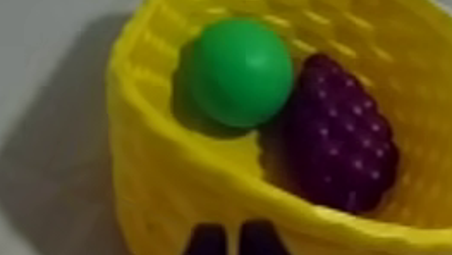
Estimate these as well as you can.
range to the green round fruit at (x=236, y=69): 15 inches
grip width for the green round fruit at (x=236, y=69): 3 inches
